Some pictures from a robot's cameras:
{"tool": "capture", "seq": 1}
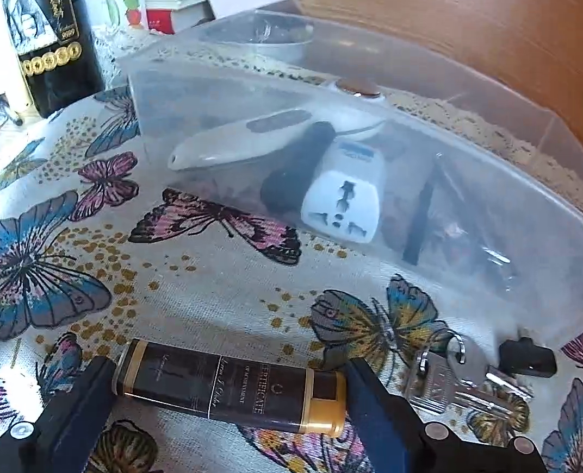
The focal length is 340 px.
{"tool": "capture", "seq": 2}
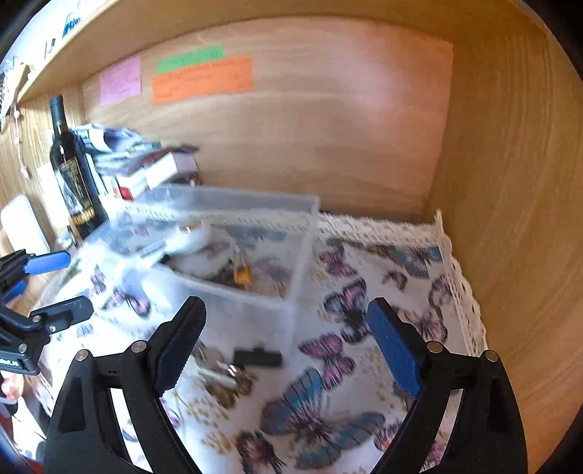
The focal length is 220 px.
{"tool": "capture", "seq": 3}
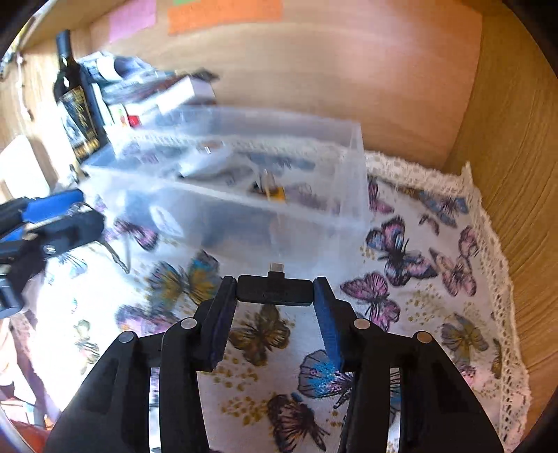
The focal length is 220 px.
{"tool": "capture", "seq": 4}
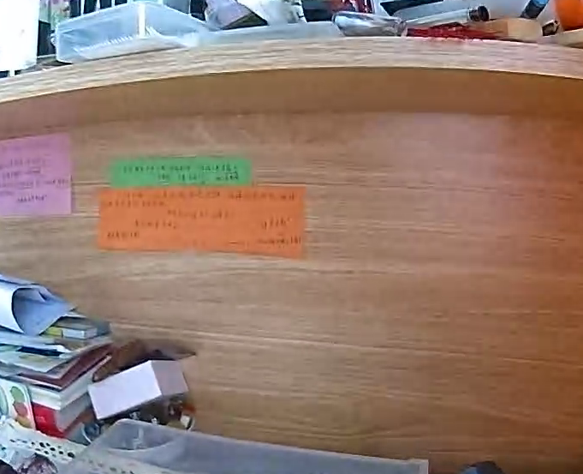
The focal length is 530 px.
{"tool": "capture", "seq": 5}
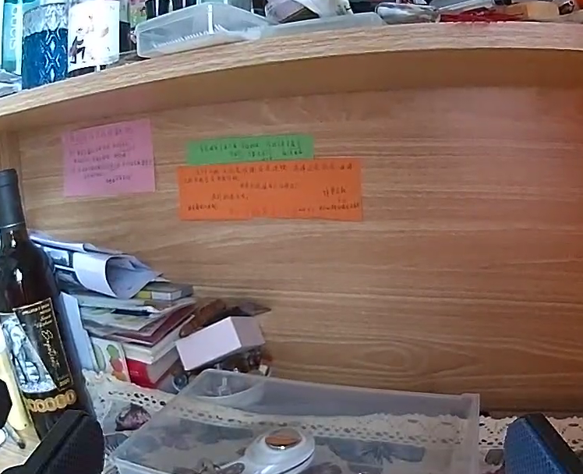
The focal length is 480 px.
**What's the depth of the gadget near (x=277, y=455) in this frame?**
36.9 cm

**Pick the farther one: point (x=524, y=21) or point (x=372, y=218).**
point (x=372, y=218)

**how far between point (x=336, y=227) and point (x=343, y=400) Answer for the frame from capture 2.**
23.6 cm

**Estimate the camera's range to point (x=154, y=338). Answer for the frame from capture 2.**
7.1 cm

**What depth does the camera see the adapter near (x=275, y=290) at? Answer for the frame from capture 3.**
11.9 cm

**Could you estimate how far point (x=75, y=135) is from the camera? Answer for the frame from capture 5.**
56.6 cm

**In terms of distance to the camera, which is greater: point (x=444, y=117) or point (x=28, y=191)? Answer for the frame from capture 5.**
point (x=28, y=191)

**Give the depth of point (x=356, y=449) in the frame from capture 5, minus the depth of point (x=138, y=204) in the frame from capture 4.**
-8.1 cm

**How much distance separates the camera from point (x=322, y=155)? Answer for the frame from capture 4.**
46.1 cm

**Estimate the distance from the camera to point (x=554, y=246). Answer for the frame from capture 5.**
42.9 cm

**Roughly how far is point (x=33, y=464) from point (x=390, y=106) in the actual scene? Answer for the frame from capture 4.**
44.5 cm

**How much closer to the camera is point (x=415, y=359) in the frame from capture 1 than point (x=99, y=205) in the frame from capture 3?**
8.7 cm

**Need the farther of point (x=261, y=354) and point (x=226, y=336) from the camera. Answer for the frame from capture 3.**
point (x=261, y=354)

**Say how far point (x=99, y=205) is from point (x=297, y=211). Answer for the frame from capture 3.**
26.3 cm

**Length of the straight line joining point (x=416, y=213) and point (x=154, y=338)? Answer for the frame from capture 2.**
42.4 cm

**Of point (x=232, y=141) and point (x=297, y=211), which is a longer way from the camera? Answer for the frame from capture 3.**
point (x=232, y=141)

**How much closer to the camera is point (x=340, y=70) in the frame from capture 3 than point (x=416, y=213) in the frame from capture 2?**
12.0 cm

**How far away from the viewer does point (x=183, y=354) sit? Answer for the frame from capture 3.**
6.0 cm

